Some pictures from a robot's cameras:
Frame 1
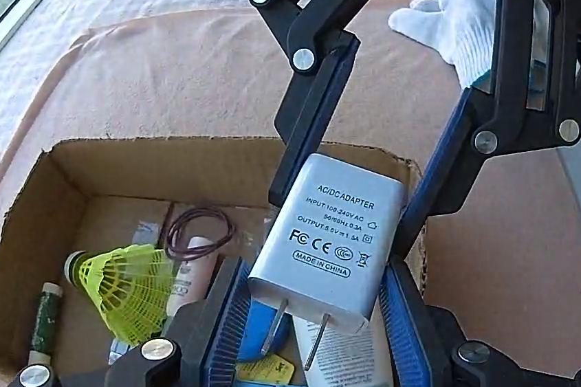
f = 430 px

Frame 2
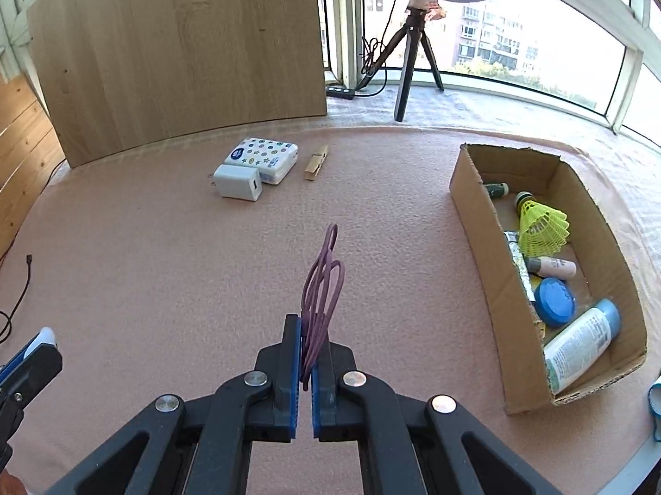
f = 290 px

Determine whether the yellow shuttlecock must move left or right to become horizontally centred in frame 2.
Left.
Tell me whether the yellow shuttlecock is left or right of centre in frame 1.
Left.
